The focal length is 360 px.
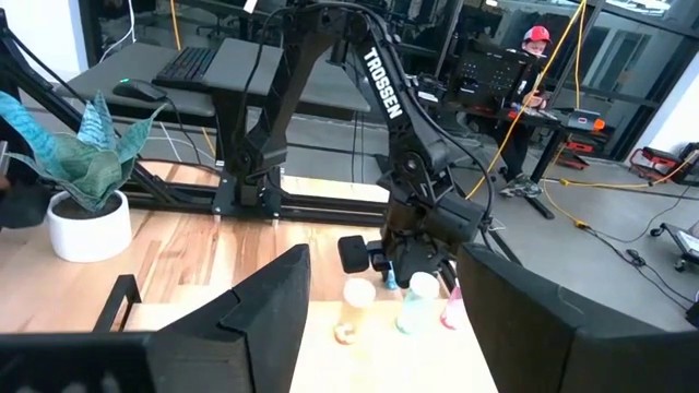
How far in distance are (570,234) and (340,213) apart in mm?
2609

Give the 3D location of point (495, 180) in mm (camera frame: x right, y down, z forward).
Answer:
(1275, -137, 3246)

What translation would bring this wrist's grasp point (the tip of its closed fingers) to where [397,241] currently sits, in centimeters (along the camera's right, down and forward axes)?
(4.8, 4.9, 40.9)

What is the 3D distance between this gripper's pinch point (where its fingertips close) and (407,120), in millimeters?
379

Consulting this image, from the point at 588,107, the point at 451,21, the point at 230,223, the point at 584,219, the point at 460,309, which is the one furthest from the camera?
the point at 588,107

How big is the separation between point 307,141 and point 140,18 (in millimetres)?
1787

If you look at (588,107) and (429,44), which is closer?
(429,44)

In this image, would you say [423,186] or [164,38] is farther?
[164,38]

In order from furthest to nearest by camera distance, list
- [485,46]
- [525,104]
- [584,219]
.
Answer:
1. [584,219]
2. [525,104]
3. [485,46]

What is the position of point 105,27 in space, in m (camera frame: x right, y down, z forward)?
(-2.123, -1.415, 2.939)

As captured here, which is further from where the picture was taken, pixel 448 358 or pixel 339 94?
pixel 339 94

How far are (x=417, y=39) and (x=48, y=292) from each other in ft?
11.775

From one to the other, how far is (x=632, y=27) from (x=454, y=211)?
4665 millimetres

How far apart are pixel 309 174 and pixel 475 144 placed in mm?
1868

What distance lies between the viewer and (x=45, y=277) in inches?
18.67

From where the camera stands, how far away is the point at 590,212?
3141 millimetres

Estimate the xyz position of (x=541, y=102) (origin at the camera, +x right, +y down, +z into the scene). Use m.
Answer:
(1.301, -0.660, 2.476)

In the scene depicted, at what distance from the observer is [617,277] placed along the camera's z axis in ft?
7.651

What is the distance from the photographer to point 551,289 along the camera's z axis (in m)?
0.073

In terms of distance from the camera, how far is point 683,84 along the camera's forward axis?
13.068 feet

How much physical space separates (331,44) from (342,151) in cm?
250.6

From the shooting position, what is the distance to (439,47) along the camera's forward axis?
3.491 metres

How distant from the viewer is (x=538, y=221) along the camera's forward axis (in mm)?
2800

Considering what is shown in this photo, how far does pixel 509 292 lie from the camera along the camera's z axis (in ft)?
0.250

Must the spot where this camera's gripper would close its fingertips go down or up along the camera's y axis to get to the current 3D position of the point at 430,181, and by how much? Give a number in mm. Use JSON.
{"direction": "up", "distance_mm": 36}

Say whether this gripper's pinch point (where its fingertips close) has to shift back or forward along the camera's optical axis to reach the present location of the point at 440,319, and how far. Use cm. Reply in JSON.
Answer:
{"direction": "forward", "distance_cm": 26.8}

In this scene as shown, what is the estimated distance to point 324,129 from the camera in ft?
10.872
